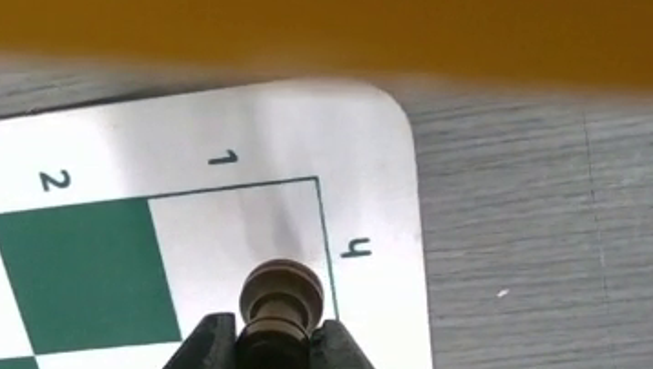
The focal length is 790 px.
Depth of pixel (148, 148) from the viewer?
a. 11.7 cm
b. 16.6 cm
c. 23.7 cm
b. 16.6 cm

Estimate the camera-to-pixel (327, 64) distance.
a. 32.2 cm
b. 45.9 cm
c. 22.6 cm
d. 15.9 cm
d. 15.9 cm

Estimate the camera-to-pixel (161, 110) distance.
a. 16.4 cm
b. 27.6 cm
a. 16.4 cm

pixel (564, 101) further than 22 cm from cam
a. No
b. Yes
a. No

